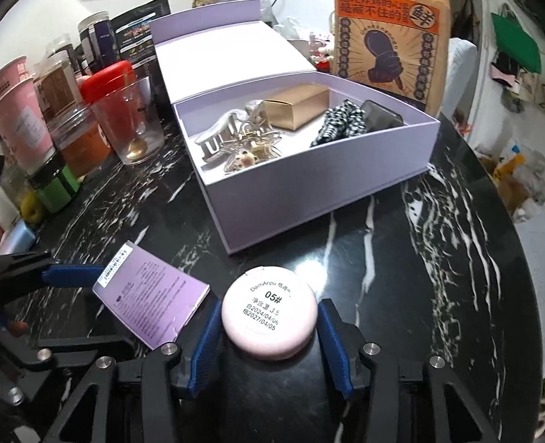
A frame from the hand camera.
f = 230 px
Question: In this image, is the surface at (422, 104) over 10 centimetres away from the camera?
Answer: Yes.

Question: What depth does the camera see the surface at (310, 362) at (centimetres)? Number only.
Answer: 10.3

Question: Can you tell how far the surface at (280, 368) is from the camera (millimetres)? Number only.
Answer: 103

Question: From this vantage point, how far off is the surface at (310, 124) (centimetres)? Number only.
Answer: 27.8

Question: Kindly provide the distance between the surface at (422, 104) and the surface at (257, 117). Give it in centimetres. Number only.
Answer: 21.2

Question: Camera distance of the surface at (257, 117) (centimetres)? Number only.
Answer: 22.5

